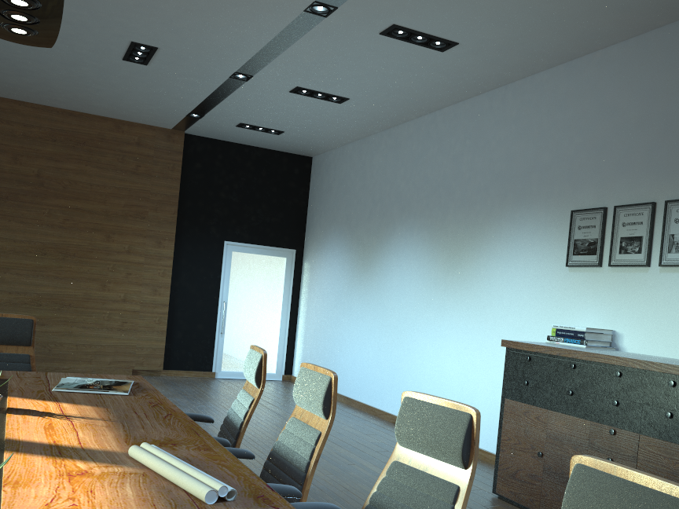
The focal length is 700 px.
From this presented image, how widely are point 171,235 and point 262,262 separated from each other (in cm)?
153

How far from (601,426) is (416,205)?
14.3 ft

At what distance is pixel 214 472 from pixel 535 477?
330 cm

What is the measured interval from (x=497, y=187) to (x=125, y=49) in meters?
3.97

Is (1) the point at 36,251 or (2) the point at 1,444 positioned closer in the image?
(2) the point at 1,444

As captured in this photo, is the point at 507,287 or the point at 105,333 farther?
the point at 105,333

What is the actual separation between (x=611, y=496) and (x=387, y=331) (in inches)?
283

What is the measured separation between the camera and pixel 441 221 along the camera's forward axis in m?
7.85

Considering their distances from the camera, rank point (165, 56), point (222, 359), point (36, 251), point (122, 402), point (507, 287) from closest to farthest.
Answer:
1. point (122, 402)
2. point (507, 287)
3. point (165, 56)
4. point (36, 251)
5. point (222, 359)

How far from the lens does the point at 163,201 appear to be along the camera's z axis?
10.5 metres

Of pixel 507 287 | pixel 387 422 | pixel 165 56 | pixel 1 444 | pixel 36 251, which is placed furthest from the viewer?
pixel 36 251

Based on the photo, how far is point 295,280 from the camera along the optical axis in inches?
451

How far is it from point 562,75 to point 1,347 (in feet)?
16.7

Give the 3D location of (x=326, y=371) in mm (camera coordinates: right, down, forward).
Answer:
(-56, 504, 2980)

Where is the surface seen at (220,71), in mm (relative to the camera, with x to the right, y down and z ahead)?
(-1264, -1934, 7569)

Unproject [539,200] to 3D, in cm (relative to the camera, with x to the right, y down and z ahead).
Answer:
(183, -49, 640)

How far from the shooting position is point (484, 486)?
561 centimetres

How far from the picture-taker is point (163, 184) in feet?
34.4

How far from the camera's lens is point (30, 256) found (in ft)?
31.8

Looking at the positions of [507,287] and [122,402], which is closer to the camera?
[122,402]

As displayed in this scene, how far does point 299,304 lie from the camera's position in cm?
1143

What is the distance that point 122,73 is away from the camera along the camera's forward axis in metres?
7.98

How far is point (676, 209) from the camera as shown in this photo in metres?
5.02
